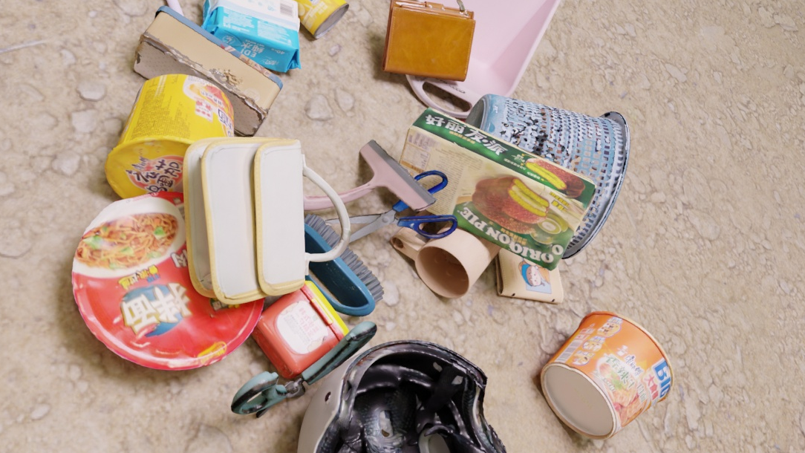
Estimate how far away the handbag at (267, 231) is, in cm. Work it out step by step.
Edge pixels: (184, 221), (349, 221)
Actual size across the line of sight: about 16.9 cm
Apparent size = 349 - 184 = 165 px
Focal length: about 680 px
Depth = focal length * actual size / apparent size = 680 * 16.9 / 165 = 69.6 cm
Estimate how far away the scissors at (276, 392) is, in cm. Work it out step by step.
Edge pixels: (231, 409), (375, 333)
Actual size across the line of sight: about 16.5 cm
Apparent size = sqrt((375 - 231)^2 + (409 - 333)^2) = 163 px
Depth = focal length * actual size / apparent size = 680 * 16.5 / 163 = 68.8 cm
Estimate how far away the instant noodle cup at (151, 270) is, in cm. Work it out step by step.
Edge pixels: (100, 211), (214, 362)
Actual size across the line of sight: about 19.9 cm
Apparent size = sqrt((214 - 100)^2 + (362 - 211)^2) = 189 px
Depth = focal length * actual size / apparent size = 680 * 19.9 / 189 = 71.6 cm
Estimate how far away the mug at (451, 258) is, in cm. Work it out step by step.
Edge pixels: (392, 247), (499, 247)
Actual size across the line of sight: about 14.5 cm
Apparent size = 499 - 392 = 107 px
Depth = focal length * actual size / apparent size = 680 * 14.5 / 107 = 92.1 cm
